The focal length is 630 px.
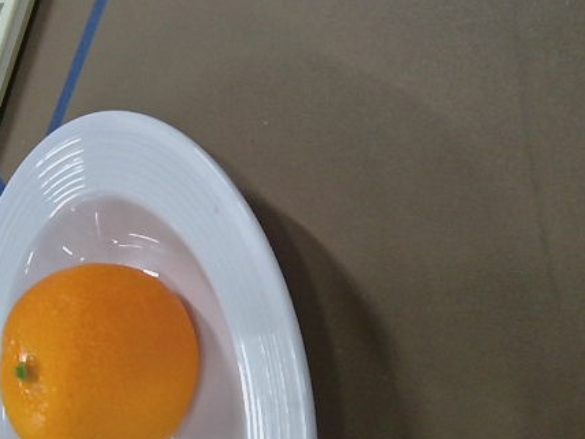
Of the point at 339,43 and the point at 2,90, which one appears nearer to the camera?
the point at 339,43

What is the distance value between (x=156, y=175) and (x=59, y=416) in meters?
0.081

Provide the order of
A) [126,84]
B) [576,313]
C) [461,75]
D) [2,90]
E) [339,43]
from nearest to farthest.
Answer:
[576,313]
[461,75]
[339,43]
[126,84]
[2,90]

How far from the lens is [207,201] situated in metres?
0.185

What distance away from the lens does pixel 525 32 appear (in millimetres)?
167

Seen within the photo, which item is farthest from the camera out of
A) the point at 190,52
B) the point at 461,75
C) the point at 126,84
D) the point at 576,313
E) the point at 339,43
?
the point at 126,84

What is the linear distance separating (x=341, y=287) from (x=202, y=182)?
5.4 centimetres

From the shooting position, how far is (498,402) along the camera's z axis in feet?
0.537

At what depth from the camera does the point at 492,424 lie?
0.539 feet

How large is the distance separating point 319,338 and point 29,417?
94mm

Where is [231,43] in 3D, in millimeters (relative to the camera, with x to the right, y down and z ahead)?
(-23, -66, 237)

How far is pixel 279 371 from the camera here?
163mm

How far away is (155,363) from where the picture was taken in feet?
0.650

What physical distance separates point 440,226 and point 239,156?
83 mm

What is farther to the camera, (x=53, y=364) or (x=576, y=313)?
(x=53, y=364)

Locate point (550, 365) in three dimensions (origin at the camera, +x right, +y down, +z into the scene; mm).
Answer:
(62, 35, 157)

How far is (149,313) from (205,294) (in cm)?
2.0

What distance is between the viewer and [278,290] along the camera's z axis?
16.5cm

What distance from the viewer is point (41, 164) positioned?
0.253m

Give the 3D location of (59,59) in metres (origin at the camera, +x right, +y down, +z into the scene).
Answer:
(-0.121, -0.083, 0.321)

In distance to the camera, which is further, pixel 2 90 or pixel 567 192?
pixel 2 90

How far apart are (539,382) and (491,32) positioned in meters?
0.090

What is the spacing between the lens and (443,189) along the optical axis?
0.582 ft
